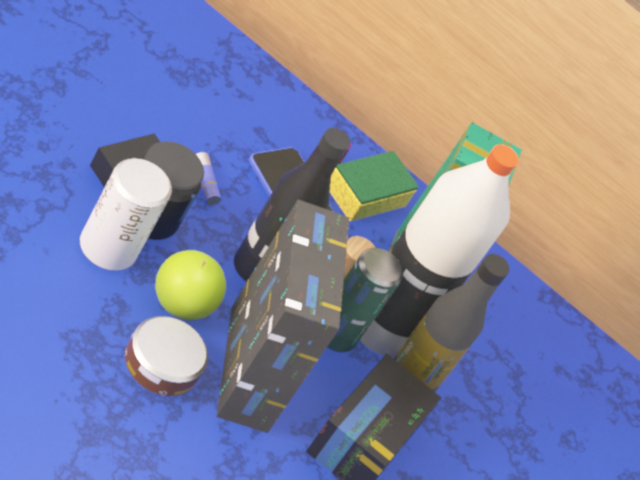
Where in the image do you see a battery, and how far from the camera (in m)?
(209,181), 2.486 m

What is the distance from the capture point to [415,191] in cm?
259.2

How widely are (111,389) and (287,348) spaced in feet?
0.661

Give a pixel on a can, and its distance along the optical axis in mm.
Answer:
(166,356), 2279 mm

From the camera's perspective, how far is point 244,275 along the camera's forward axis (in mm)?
2434

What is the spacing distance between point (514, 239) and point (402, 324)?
524mm

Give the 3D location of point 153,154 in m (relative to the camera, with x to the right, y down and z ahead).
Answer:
(-0.183, -0.094, 2.367)

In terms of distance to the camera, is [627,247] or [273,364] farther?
[627,247]

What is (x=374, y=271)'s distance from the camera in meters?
2.336

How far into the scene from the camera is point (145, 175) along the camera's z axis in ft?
7.566

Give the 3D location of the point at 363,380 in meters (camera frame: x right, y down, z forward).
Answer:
(0.047, 0.151, 2.327)

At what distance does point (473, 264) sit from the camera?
2.343m

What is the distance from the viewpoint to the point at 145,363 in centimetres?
226.4

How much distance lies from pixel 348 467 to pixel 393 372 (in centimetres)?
12.2

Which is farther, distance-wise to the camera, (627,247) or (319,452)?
(627,247)

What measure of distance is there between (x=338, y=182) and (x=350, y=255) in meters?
0.180

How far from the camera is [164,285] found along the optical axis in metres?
2.326

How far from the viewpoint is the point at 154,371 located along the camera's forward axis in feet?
7.424
